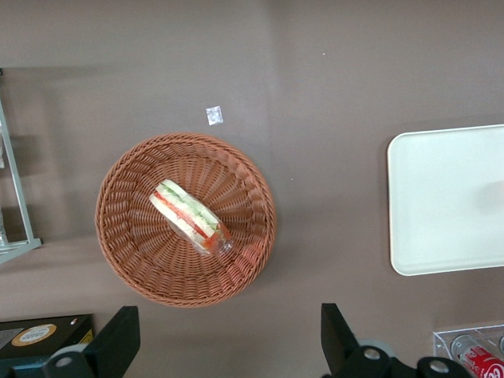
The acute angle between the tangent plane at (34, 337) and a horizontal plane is 90 deg.
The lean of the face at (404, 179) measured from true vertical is 90 deg.
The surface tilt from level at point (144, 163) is 62 deg.
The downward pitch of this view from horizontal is 84 deg.
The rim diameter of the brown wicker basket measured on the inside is 11 inches.
